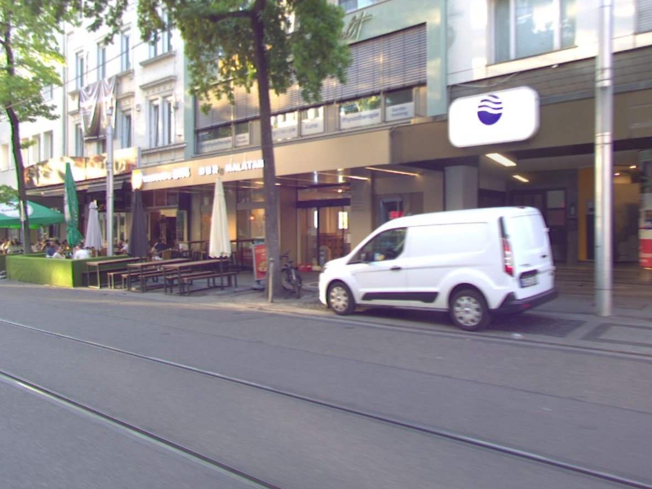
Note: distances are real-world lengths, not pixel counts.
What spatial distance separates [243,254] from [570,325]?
13.4 m

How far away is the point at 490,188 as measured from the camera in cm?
1543

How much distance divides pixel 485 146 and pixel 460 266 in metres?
3.76

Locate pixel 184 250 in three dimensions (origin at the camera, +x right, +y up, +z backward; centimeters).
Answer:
(-547, -24, -2145)

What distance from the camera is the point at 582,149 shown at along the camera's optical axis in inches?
454

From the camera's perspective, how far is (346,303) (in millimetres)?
10091

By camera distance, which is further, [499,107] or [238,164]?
[238,164]

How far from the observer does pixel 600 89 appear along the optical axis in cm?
906

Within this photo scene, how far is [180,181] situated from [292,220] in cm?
395

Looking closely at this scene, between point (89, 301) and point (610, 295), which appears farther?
point (89, 301)

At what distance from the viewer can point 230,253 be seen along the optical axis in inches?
560

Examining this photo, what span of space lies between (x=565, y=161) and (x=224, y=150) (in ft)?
40.1

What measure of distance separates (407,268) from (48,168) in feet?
72.4

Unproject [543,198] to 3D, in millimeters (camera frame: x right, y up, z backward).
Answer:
(6232, 1289, -15609)

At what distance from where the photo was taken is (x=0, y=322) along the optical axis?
33.4 feet

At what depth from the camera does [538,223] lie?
8.62m

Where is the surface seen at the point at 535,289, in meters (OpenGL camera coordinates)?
(3.14, -0.65, -8.26)

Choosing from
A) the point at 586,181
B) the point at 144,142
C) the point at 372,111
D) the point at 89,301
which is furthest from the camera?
the point at 144,142

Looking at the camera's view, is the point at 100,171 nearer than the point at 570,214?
No

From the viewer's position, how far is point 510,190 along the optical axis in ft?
53.1

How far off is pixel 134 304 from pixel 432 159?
7.32 meters

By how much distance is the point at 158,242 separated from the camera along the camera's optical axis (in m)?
21.2

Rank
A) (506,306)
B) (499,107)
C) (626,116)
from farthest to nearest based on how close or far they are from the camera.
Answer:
1. (499,107)
2. (626,116)
3. (506,306)
